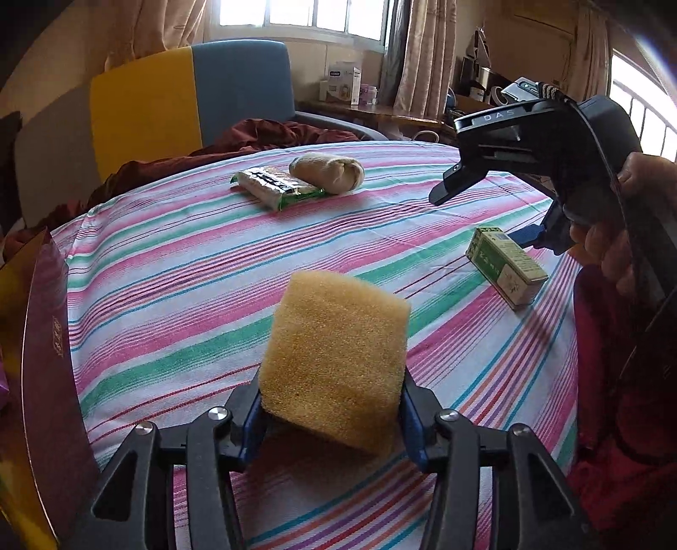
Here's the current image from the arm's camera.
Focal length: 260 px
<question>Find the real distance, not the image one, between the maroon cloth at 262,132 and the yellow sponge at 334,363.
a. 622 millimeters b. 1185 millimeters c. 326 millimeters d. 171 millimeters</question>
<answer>a. 622 millimeters</answer>
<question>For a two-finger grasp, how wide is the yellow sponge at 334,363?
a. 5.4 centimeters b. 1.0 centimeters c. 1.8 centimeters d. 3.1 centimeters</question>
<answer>a. 5.4 centimeters</answer>
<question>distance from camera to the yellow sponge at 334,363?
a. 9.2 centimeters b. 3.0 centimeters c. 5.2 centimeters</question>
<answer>a. 9.2 centimeters</answer>
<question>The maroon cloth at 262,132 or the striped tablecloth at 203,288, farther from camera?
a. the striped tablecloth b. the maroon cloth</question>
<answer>b. the maroon cloth</answer>
